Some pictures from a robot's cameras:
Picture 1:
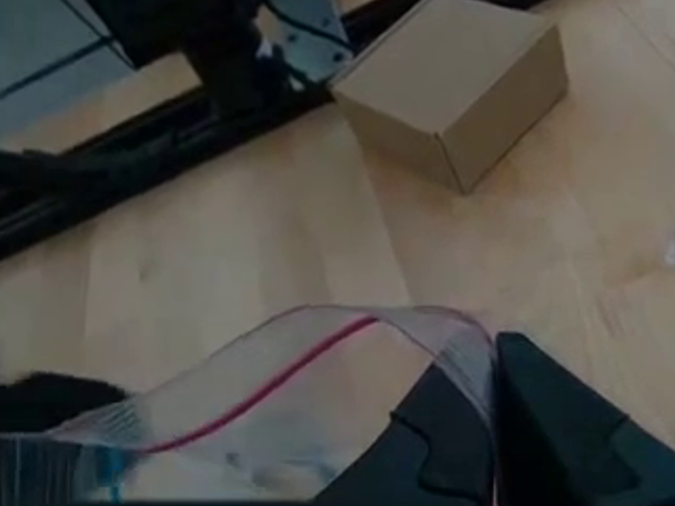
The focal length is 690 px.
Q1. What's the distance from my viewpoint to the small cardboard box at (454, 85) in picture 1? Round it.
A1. The camera is 40 cm from the small cardboard box at (454, 85) in picture 1.

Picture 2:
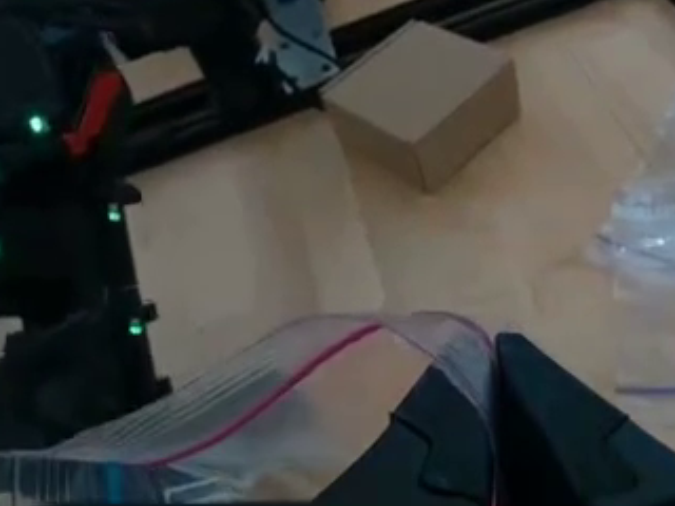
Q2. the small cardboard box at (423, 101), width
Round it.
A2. Something like 13 cm.

